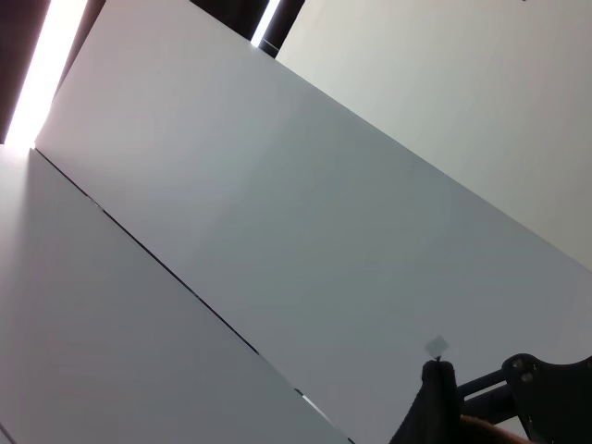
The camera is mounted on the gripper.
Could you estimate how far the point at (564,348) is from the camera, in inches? 27 inches or so.
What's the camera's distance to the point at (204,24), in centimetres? Roughly 86 centimetres from the viewpoint.
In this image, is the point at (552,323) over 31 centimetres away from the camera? Yep.
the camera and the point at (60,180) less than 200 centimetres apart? Yep.
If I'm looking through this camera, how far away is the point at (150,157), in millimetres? The depth is 899 millimetres.
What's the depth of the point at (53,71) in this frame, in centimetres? Approximately 235 centimetres.
